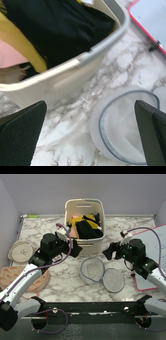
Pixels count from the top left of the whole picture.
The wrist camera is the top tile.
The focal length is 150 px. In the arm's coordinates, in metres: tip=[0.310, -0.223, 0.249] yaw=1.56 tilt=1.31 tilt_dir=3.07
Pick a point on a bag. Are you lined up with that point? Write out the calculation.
Bag: at (126, 128)
Spot straight below the gripper: (72, 132)
Offset right in the image ≈ 0.139 m
Offset up in the image ≈ 0.013 m
Image right, in the arm's axes = (cos(yaw), sin(yaw)) = (cos(1.56), sin(1.56)) = (0.011, 1.000)
Image up, in the arm's axes = (-sin(yaw), cos(yaw)) = (-1.000, 0.011)
Move = offset right · image right + offset up · image up = 0.139 · (0.011, 1.000) + 0.013 · (-1.000, 0.011) = (-0.011, 0.139) m
Goal = tip + move = (0.310, -0.223) + (-0.011, 0.139) = (0.299, -0.084) m
Distance to move = √((-0.011)² + 0.139²) = 0.139 m
Lined up (within 0.02 m)? 0.139 ≥ 0.02, so no
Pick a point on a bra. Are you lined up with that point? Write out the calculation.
Bra: at (60, 28)
Spot straight below the gripper: (72, 132)
Offset right in the image ≈ -0.040 m
Offset up in the image ≈ 0.121 m
Image right, in the arm's axes = (cos(yaw), sin(yaw)) = (cos(1.56), sin(1.56)) = (0.011, 1.000)
Image up, in the arm's axes = (-sin(yaw), cos(yaw)) = (-1.000, 0.011)
Move = offset right · image right + offset up · image up = -0.040 · (0.011, 1.000) + 0.121 · (-1.000, 0.011) = (-0.121, -0.039) m
Goal = tip + move = (0.310, -0.223) + (-0.121, -0.039) = (0.189, -0.262) m
Distance to move = √((-0.121)² + (-0.039)²) = 0.127 m
Lined up (within 0.02 m)? 0.127 ≥ 0.02, so no
